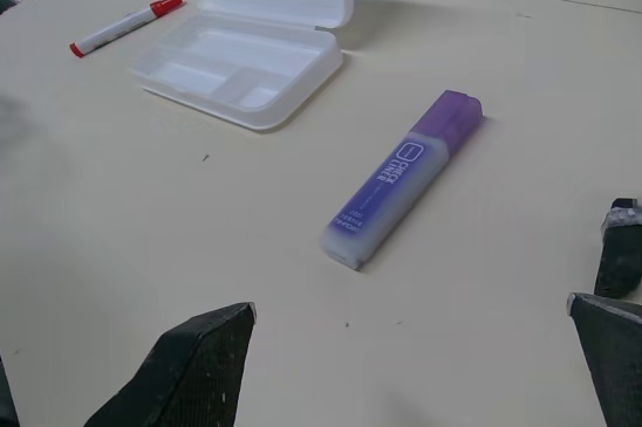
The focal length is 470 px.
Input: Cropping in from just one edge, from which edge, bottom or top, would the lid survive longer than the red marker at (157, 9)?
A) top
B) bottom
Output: A
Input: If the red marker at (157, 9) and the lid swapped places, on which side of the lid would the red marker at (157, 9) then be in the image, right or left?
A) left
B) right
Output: B
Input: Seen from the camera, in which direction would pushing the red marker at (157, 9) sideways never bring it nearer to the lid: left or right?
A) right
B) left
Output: B
